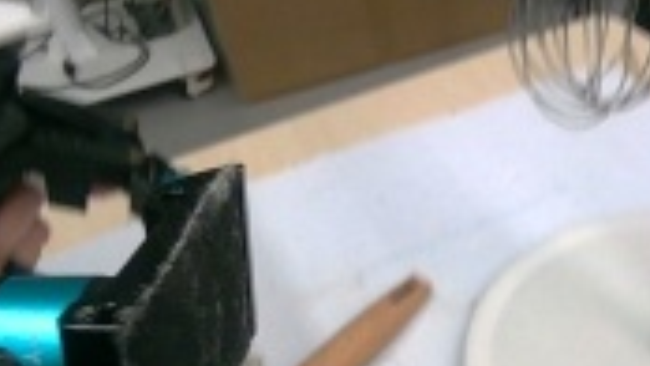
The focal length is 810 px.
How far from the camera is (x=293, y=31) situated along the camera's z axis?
1.943 m

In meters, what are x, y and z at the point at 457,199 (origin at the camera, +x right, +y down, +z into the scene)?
(0.087, 0.011, 0.524)

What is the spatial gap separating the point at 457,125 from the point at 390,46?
1.454 m

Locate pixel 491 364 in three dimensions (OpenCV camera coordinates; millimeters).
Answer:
(83, 90, 396)

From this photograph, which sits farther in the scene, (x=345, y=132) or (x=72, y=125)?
(x=345, y=132)

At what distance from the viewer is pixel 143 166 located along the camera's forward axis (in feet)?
1.238

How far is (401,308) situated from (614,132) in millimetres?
220

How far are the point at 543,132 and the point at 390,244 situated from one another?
0.492 feet

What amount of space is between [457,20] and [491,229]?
1.627 m

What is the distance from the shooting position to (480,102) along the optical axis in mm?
628

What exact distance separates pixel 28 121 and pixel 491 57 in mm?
425

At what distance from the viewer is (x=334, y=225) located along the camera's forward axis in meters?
0.531

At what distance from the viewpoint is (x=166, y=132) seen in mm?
1960

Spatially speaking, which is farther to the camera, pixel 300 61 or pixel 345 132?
pixel 300 61

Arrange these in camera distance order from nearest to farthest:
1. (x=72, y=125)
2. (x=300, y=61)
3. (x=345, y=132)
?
(x=72, y=125) < (x=345, y=132) < (x=300, y=61)

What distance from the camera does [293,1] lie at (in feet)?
6.247

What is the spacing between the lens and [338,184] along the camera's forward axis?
56.9 cm

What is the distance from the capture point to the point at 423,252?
491 millimetres

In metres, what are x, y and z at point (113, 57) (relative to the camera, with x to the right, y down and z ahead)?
(-0.535, -0.322, 2.162)

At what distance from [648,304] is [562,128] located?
19.1cm

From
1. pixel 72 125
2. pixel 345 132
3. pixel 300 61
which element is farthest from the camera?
pixel 300 61

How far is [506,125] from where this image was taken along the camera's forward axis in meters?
0.585
